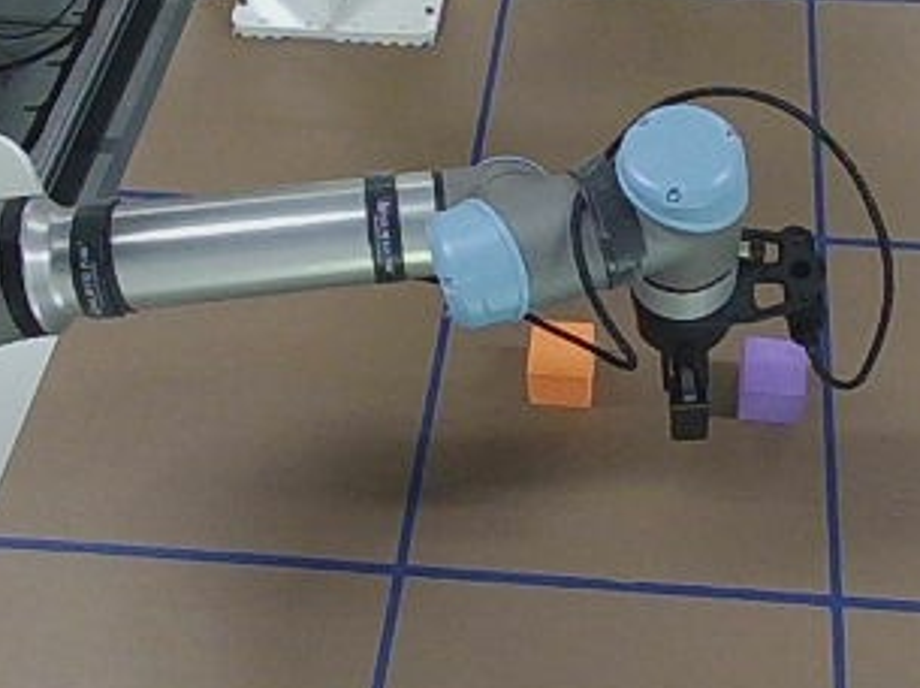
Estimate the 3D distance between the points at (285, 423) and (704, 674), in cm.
47.0
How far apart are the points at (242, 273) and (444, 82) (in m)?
0.67
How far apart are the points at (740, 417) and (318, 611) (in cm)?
43.4
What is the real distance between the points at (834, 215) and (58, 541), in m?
0.85
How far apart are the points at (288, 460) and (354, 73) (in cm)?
51.6
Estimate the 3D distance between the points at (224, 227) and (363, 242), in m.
0.09
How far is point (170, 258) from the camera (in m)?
0.73
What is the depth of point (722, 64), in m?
1.39
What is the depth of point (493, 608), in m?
1.00
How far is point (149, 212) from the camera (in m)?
0.74
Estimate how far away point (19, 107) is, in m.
2.31
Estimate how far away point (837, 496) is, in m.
1.06
